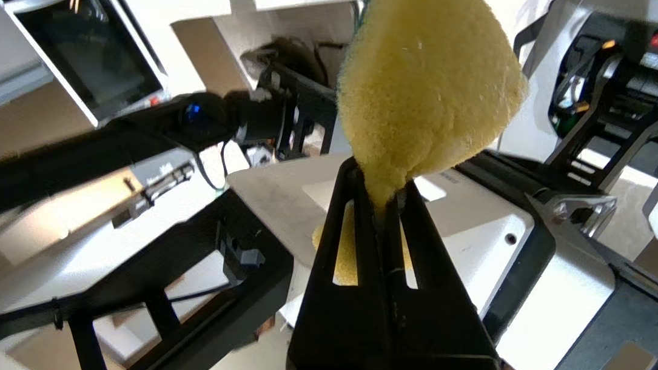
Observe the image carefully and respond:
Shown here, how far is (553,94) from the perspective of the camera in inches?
36.82

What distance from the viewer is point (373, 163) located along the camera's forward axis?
0.334ft

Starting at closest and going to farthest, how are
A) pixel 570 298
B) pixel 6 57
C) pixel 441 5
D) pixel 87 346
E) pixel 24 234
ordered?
pixel 441 5, pixel 87 346, pixel 570 298, pixel 6 57, pixel 24 234

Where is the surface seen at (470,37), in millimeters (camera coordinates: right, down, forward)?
(38, -39, 103)

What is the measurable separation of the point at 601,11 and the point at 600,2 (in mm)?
18

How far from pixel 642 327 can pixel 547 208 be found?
129 millimetres

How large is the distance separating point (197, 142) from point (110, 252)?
10.194 feet

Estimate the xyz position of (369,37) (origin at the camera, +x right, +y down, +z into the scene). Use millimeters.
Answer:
(10, -37, 99)

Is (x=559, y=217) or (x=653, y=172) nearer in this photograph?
(x=559, y=217)

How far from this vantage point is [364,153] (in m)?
0.103

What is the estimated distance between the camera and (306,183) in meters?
0.334

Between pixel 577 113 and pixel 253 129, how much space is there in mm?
777

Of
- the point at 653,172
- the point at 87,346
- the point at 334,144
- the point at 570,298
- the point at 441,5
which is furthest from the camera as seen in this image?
the point at 653,172

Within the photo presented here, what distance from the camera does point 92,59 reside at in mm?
1246

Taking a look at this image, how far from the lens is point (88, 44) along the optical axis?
121.8 cm

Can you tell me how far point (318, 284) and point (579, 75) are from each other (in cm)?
100.9

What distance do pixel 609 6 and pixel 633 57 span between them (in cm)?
11.6

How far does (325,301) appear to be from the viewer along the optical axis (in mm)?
79

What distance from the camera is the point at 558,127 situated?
3.176ft

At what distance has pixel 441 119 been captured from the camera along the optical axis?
0.338 feet

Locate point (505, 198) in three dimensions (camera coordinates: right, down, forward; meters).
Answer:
(0.182, 0.014, 0.400)

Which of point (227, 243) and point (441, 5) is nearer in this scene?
point (441, 5)

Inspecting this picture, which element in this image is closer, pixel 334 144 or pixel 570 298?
pixel 570 298
